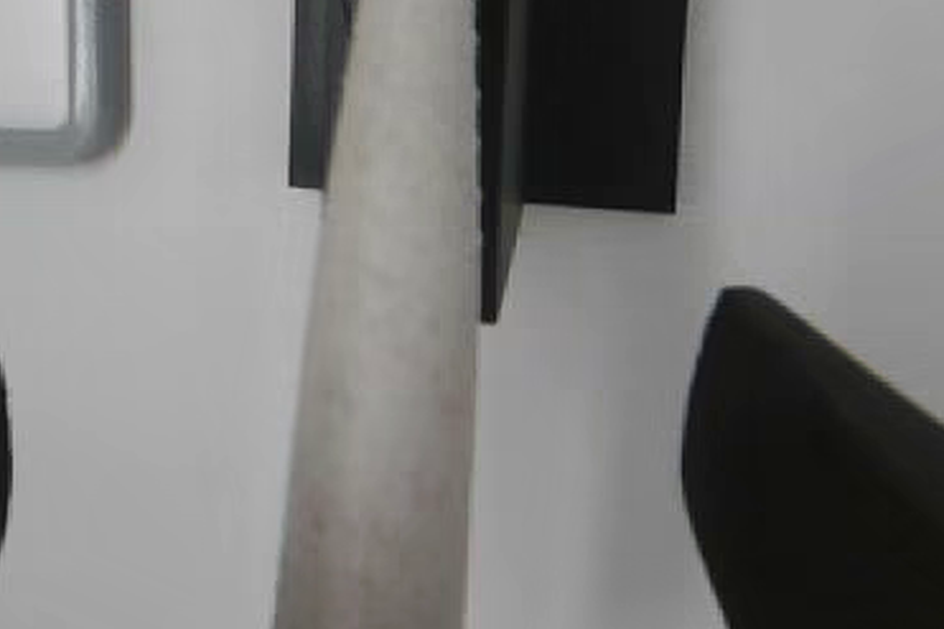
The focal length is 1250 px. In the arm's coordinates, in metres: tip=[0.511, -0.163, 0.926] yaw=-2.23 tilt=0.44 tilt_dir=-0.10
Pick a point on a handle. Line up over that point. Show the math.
Handle: at (400, 416)
Going straight down, the gripper lands at: (351, 400)
Error right in the picture: about 0.006 m
Error up in the picture: about -0.001 m
Picture right, in the arm's axes = (cos(yaw), sin(yaw)) = (cos(-2.23), sin(-2.23)) = (-0.612, -0.790)
Picture up, in the arm's axes = (-sin(yaw), cos(yaw)) = (0.790, -0.612)
Move = error right * picture right + error up * picture up = 0.006 * (-0.612, -0.790) + (-0.001) * (0.790, -0.612) = (-0.004, -0.004) m
New position = tip + move = (0.511, -0.163) + (-0.004, -0.004) = (0.507, -0.167) m
Length of the move = sqrt((-0.004)^2 + (-0.004)^2) = 0.006 m
Lined up already (within 0.02 m)? 0.006 < 0.02, so yes
